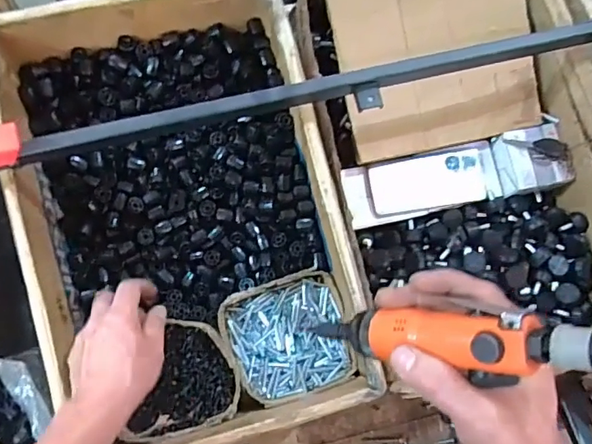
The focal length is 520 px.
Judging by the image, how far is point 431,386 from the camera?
0.327 m

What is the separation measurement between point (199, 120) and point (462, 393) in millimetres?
401

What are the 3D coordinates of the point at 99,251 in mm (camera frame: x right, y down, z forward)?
(-264, 41, 695)

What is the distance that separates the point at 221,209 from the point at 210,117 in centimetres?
15.8

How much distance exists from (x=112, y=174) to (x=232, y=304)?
23.0 cm

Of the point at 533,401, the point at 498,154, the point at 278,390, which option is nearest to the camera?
the point at 533,401

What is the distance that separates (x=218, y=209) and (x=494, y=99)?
39.6 cm

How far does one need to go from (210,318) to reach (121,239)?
0.157 metres

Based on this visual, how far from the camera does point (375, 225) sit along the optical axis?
695 mm

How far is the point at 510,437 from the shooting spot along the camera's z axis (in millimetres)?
313

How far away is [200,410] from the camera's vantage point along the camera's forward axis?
0.633m

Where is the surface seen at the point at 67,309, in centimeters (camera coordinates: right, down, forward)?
(-27.1, 10.5, 60.3)

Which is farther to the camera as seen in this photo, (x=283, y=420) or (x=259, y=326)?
(x=259, y=326)

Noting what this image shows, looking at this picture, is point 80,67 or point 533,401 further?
point 80,67

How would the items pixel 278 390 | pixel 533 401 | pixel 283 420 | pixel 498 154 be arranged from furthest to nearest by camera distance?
pixel 498 154, pixel 278 390, pixel 283 420, pixel 533 401

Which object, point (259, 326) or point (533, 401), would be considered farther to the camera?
point (259, 326)

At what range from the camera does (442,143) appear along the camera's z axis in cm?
71.0

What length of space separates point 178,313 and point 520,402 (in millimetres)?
462

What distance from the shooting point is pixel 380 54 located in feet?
2.265

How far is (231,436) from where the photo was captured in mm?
535

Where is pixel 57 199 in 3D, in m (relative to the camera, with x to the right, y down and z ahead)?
(-0.313, -0.027, 0.682)

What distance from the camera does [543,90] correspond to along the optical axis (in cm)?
73.0

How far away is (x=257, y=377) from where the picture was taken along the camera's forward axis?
2.158ft
